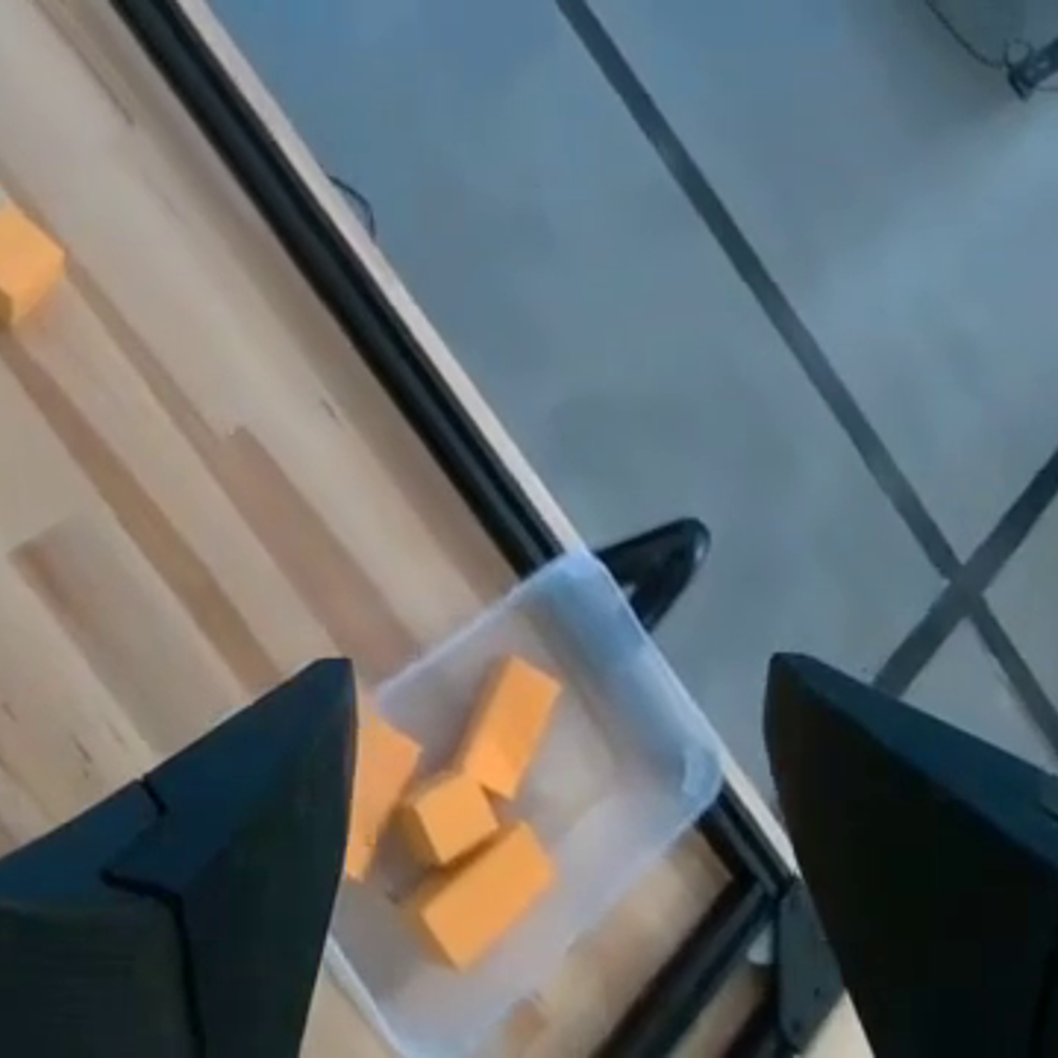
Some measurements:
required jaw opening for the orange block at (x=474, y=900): 34 mm
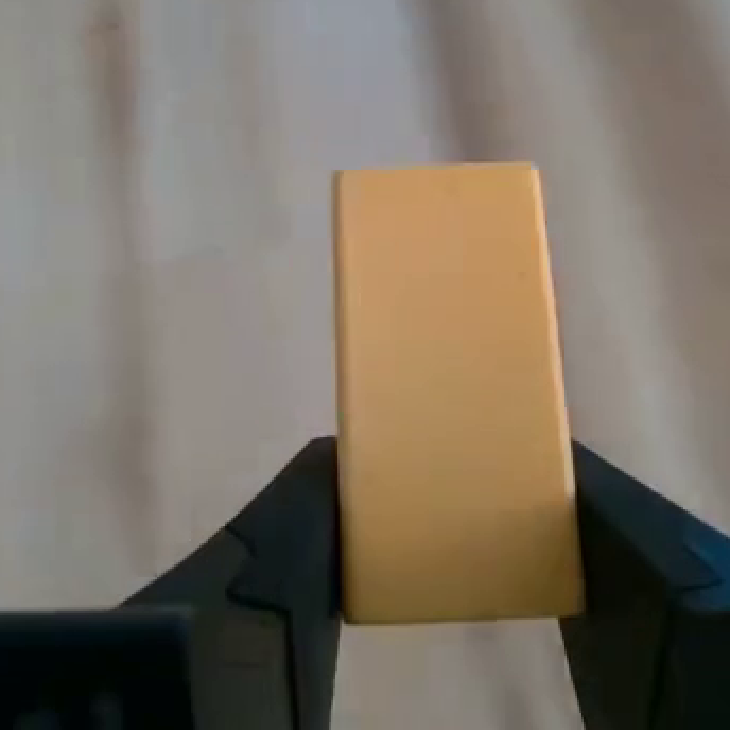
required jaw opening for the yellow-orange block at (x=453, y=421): 28 mm
